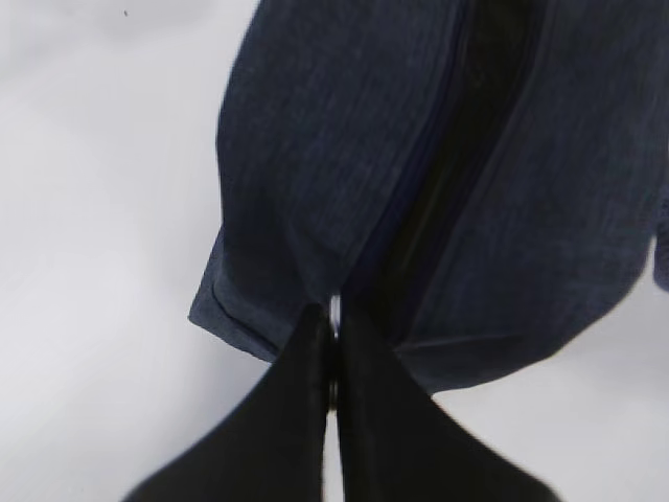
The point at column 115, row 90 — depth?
14.0 in
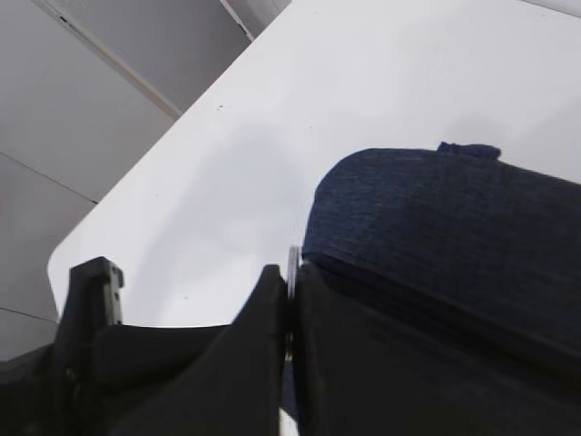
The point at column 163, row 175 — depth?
25.3 in
